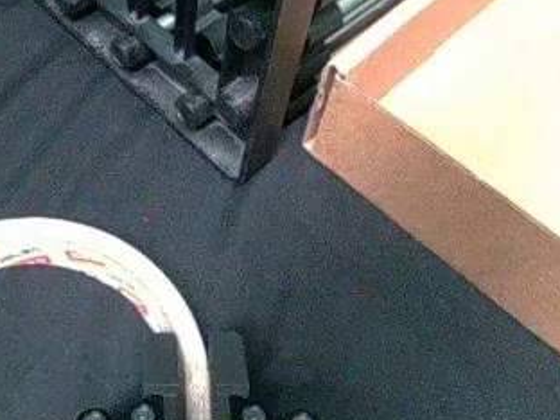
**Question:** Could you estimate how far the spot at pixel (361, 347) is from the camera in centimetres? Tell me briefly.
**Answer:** Looks like 19.7 cm.

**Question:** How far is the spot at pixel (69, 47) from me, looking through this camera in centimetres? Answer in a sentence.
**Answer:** The spot at pixel (69, 47) sits about 23.8 cm away.

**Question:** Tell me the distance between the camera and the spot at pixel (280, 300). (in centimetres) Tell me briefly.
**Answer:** About 20.1 cm.

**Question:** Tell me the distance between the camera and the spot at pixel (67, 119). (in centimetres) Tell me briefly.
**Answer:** Estimated at 22.1 cm.

